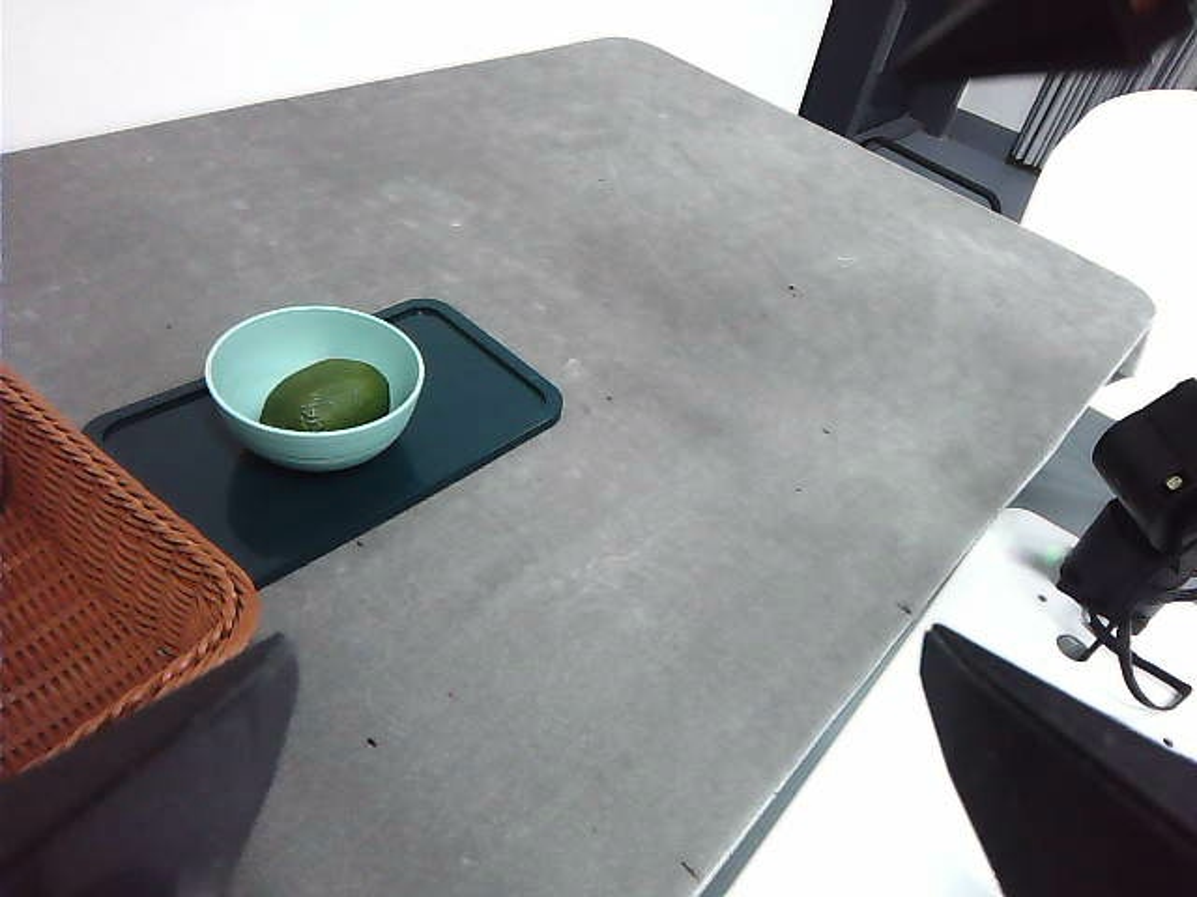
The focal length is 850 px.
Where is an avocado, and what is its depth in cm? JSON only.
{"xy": [339, 393], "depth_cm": 52.1}
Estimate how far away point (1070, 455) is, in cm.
70.0
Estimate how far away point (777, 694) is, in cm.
47.0
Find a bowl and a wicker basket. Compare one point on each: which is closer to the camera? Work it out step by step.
Bowl: pixel (275, 344), depth: about 54.4 cm
Wicker basket: pixel (122, 602), depth: about 42.4 cm
Compare the depths: 42.4 < 54.4
Closer: wicker basket
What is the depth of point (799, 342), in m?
0.733
